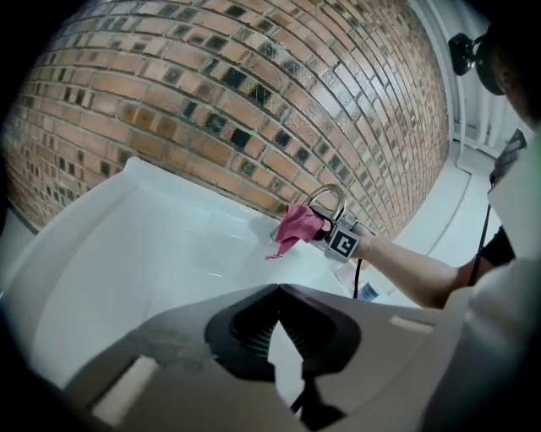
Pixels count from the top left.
Query: Estimate the distance between the camera and the cloth at 295,226.
Result: roughly 31.4 centimetres
Query: How far away does the spot at 253,127 sit from the point where this was shot?
Result: roughly 29.0 centimetres
Query: I'm trying to figure out how much farther back the spot at 348,153 is than the spot at 221,163. Any idea?
Result: roughly 7.7 centimetres
Query: The spot at 164,272 — depth?
Result: roughly 21.8 centimetres
Query: At what distance from the camera does the spot at 264,236 appear?
Result: roughly 42.1 centimetres
Query: How far is the spot at 376,186 from where the picture was taken?
Result: roughly 53.2 centimetres
Query: From where this photo was taken, how far away is the spot at 353,135?
Result: roughly 36.0 centimetres
